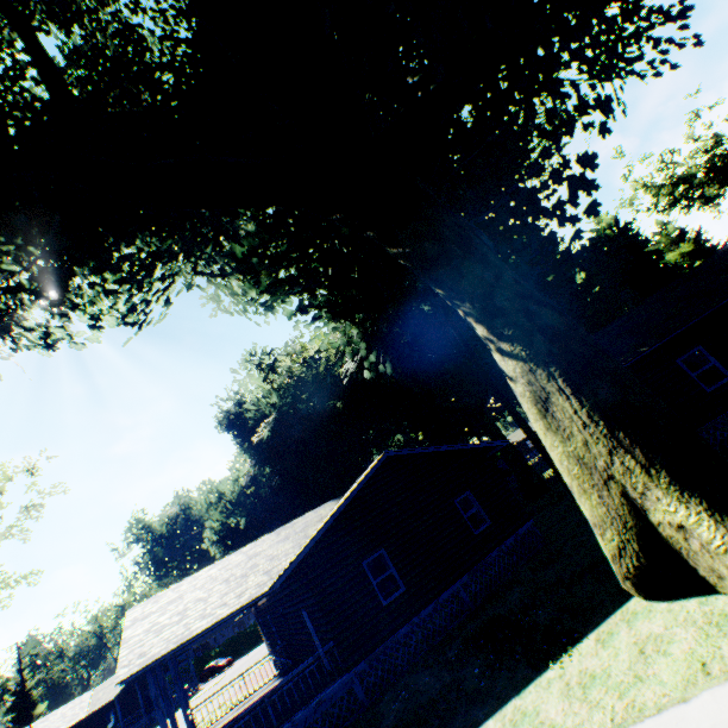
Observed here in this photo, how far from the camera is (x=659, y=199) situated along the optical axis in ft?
168

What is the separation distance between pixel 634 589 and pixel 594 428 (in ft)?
11.8

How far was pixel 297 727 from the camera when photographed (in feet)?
36.4

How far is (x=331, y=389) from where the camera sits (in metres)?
31.8

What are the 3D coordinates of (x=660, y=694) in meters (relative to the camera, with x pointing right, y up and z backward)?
(4.55, -5.07, -5.86)

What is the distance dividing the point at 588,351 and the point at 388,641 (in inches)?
447

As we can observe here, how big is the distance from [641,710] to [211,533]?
112 ft

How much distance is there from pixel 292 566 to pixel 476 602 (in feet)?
25.3

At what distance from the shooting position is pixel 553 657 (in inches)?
333

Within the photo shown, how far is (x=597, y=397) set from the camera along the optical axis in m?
8.55

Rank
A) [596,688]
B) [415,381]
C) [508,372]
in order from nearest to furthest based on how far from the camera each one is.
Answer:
1. [596,688]
2. [508,372]
3. [415,381]

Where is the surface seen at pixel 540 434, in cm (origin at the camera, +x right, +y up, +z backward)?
(466, -188, -1011)

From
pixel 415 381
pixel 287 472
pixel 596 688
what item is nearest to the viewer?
pixel 596 688

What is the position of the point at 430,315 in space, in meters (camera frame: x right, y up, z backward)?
(4.19, 3.08, -24.44)

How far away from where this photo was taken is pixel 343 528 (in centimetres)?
1460

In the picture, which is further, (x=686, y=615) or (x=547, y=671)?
(x=547, y=671)

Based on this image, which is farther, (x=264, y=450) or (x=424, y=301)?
(x=264, y=450)

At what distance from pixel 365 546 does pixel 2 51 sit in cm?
2538

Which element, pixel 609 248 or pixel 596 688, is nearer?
pixel 596 688

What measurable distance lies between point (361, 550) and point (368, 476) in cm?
273

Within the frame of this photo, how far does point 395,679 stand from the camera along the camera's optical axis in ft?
40.8

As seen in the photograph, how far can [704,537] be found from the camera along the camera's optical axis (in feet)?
22.2

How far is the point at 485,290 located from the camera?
33.8 ft
